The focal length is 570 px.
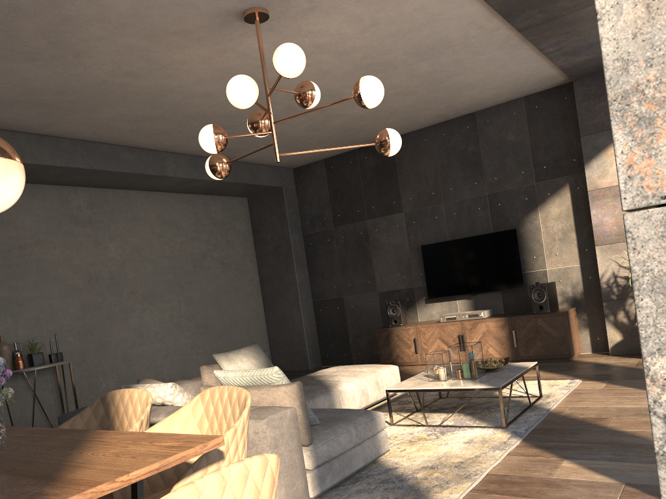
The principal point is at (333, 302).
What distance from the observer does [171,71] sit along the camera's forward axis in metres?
4.56

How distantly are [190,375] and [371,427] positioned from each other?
4.62 meters

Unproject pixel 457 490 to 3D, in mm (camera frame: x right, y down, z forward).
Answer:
(653, 991, 3011)

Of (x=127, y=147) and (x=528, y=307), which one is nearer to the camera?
(x=127, y=147)

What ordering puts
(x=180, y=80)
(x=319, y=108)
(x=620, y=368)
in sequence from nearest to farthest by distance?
(x=319, y=108), (x=180, y=80), (x=620, y=368)

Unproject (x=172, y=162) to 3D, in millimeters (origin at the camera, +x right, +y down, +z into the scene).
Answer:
(-1914, -1673, 6856)

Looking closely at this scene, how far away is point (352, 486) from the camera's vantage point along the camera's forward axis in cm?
332

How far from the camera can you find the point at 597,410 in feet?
13.7

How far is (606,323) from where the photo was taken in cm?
626

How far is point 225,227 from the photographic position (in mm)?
8478

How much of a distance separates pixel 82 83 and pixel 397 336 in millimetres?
4557

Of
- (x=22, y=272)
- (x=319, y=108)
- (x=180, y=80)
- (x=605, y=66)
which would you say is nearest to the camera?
(x=605, y=66)

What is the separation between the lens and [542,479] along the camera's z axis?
120 inches

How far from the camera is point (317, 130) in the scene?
6866 mm

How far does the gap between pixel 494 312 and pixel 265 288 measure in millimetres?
3538

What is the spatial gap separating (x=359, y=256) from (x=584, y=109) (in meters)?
3.40

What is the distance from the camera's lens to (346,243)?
831 cm

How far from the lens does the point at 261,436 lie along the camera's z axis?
2850 millimetres

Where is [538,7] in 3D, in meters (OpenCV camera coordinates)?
(1.53, -2.19, 4.26)

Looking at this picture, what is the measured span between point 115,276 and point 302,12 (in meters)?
4.20

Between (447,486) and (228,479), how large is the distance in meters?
2.18

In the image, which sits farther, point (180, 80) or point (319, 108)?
point (180, 80)
